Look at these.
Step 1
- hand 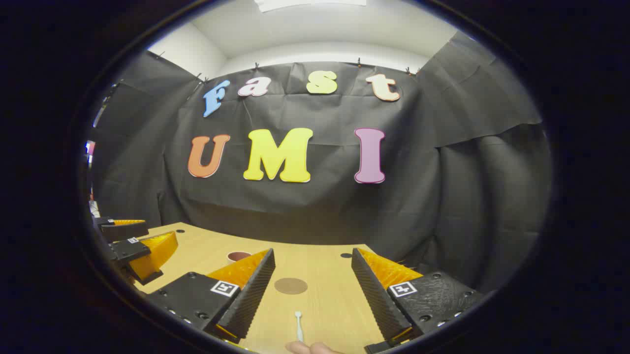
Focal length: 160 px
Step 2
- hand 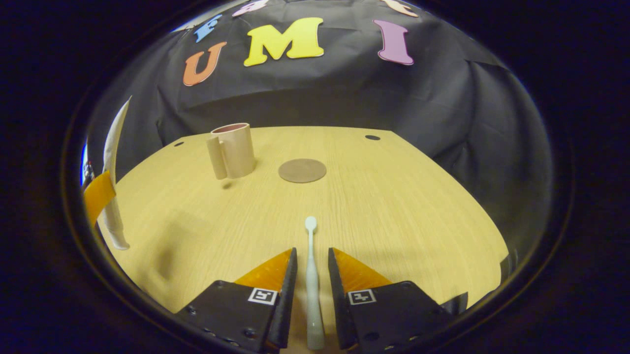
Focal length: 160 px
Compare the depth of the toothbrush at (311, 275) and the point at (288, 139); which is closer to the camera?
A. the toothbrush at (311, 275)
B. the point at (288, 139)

A

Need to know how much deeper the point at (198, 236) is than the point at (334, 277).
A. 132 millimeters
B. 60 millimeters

B

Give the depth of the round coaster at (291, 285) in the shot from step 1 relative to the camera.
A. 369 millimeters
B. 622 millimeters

A

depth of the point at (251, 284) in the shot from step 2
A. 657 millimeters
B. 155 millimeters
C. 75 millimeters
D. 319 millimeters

C

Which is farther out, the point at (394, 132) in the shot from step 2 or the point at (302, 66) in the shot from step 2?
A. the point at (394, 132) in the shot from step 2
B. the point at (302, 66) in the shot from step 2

A

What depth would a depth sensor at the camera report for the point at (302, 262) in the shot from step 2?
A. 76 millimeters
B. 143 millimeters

B

